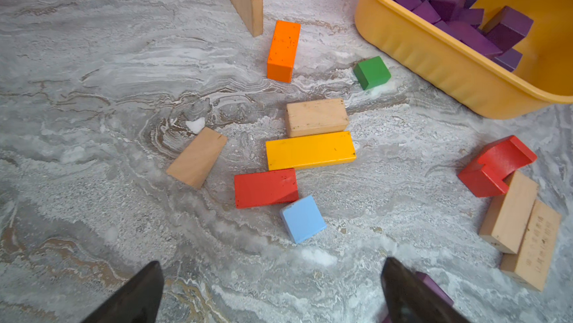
Question: As pictured, are the gripper fingers to the right or the left of the blue cube at [302, 218]?
Answer: left

Question: As the camera sees it, how much left or right, up or down, and forward or back does the red block at [265, 187] need to travel to get to the blue cube at [302, 218]? No need to be exact.
Answer: right by 3 cm, then down by 2 cm, then back by 2 cm

